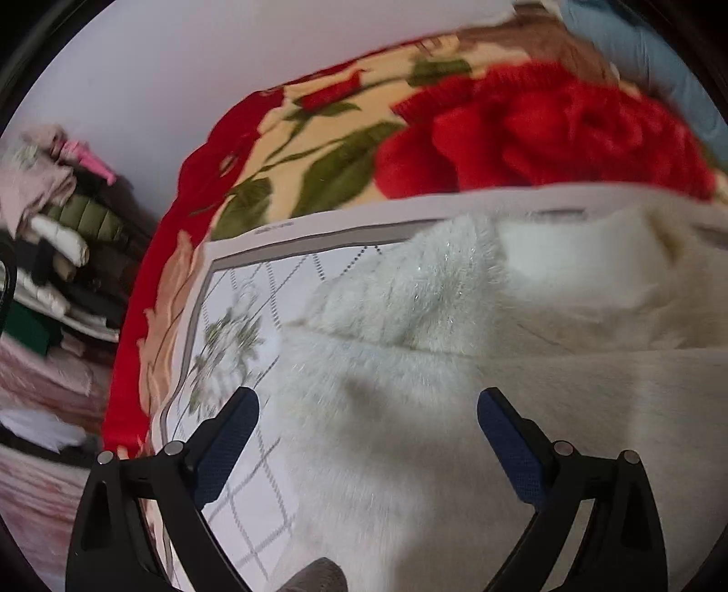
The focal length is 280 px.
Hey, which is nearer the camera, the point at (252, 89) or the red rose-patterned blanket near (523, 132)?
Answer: the red rose-patterned blanket near (523, 132)
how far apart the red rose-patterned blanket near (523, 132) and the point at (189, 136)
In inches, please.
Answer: 41.5 in
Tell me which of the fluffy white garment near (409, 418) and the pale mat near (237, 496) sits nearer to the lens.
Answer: the fluffy white garment
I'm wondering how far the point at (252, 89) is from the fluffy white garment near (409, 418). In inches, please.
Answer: 36.3 in
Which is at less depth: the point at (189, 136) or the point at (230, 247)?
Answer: the point at (230, 247)
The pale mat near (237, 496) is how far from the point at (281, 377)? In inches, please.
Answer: 4.6 in
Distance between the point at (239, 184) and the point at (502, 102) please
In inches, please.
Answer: 16.1 in
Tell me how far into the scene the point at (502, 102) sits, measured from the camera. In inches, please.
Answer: 9.2 in
